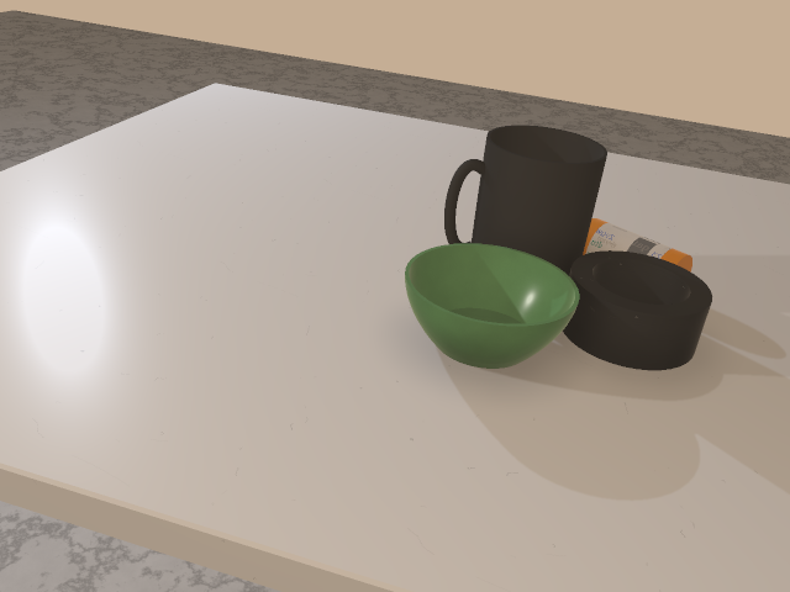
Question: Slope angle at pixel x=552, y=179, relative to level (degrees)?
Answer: around 90°

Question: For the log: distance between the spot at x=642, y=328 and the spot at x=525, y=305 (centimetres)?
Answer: around 9.4cm

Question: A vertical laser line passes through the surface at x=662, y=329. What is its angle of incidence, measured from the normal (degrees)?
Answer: around 90°

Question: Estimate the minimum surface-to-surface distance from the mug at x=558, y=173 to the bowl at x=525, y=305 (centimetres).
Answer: around 0.6cm

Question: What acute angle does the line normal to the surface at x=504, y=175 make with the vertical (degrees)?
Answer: around 90°

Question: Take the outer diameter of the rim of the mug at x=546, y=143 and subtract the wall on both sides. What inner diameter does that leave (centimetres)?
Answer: around 9.4cm

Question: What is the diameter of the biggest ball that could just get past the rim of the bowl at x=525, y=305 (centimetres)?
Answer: around 12.3cm

